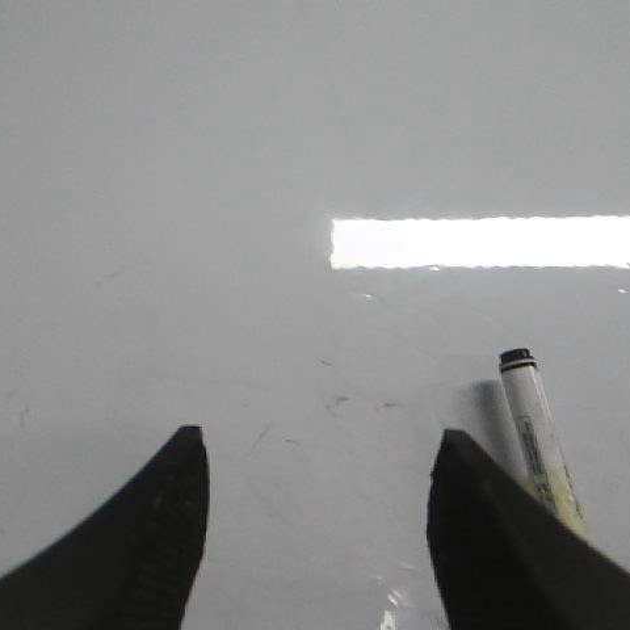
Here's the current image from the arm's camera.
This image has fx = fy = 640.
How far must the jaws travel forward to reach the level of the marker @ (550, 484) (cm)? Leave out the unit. 11.9
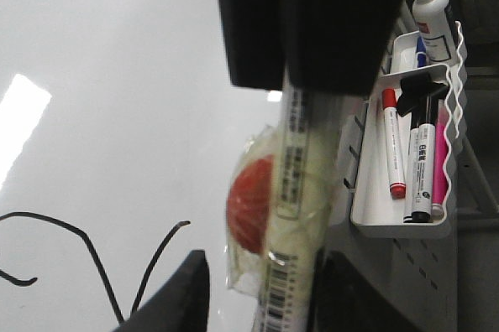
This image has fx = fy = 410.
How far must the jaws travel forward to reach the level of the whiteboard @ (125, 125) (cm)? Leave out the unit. 14.8
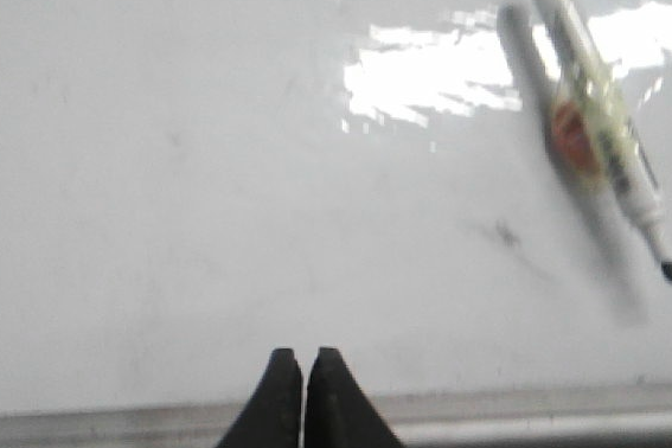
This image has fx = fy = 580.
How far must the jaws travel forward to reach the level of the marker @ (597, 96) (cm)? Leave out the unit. 12.9
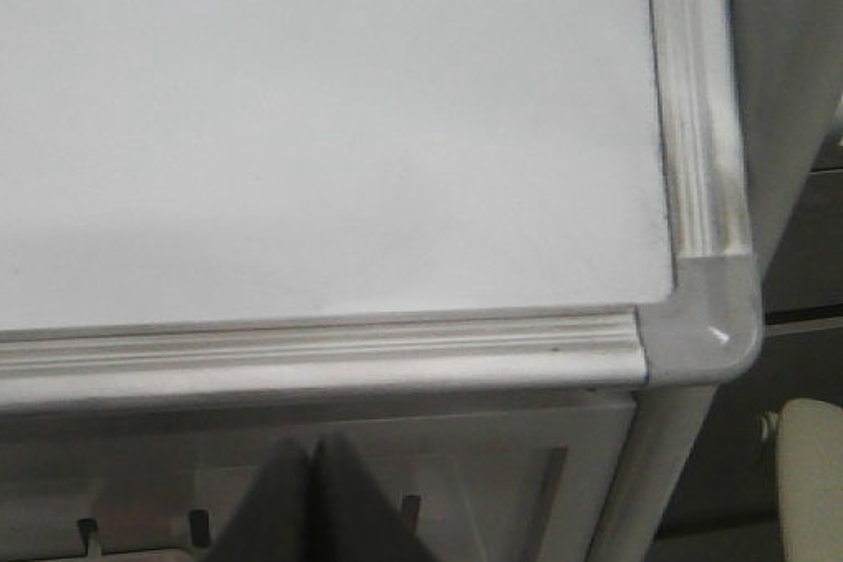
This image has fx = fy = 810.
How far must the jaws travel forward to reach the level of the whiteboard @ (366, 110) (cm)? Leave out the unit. 9.9
